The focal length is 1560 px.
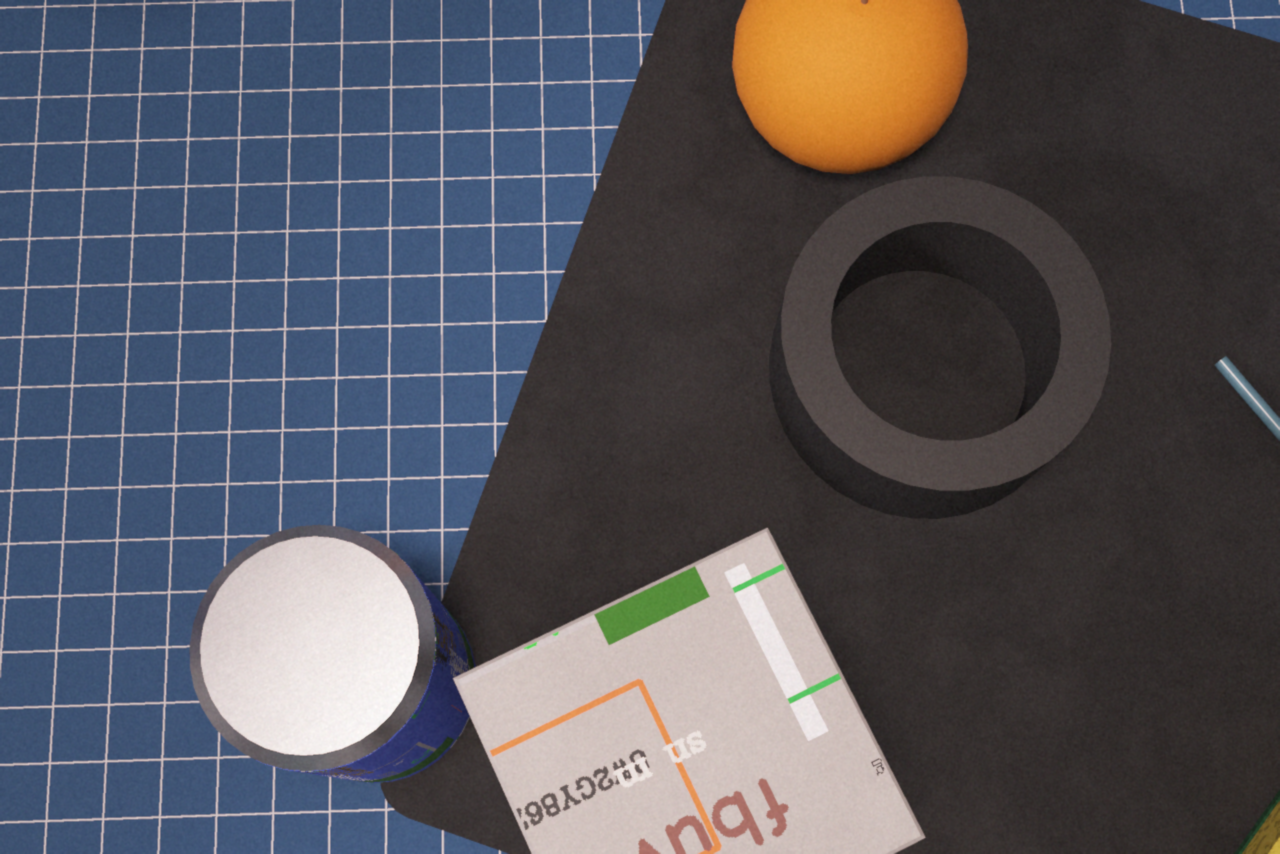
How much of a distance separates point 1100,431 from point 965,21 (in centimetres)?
16.6

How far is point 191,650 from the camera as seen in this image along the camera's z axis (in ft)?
1.372

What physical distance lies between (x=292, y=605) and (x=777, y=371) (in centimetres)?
19.5

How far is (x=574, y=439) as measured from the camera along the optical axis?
555 mm

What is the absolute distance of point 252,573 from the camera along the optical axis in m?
0.420

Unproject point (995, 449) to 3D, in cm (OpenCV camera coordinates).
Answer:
(11.5, 0.7, 50.5)

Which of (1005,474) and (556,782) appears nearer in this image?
(556,782)

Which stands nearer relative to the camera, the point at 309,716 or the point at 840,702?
the point at 840,702

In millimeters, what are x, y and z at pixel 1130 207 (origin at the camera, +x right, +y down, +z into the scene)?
(182, -81, 578)

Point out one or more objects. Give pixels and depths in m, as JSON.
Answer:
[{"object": "can", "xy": [329, 658], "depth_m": 0.414}, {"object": "box", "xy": [689, 724], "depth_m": 0.324}]

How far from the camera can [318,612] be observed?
0.417 m

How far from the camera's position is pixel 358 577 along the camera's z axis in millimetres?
420

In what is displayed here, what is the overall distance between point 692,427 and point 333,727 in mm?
194

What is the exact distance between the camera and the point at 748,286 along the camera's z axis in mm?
570

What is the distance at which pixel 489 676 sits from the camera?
0.326m

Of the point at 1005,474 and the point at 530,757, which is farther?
the point at 1005,474

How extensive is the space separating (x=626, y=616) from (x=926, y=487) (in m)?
0.198

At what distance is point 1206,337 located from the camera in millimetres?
565
